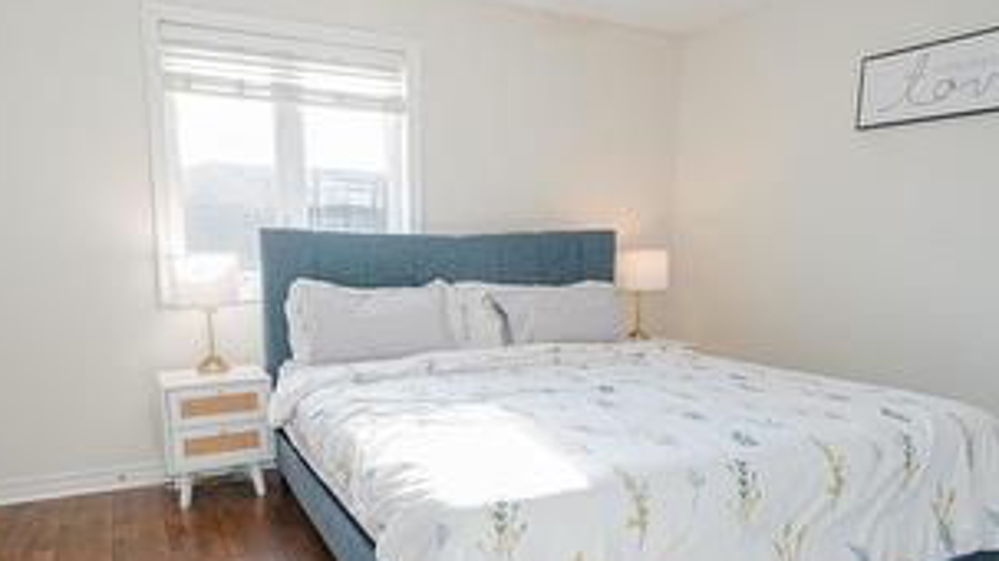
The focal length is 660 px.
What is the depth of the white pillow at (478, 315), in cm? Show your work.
Edge pixels: (477, 284), (477, 347)
Actual size ≈ 31.7 cm
Size in the image = 347 - 284 = 63 px
Distance from the camera = focal length · actual size / size in the image = 660 · 31.7 / 63 = 332.1 cm
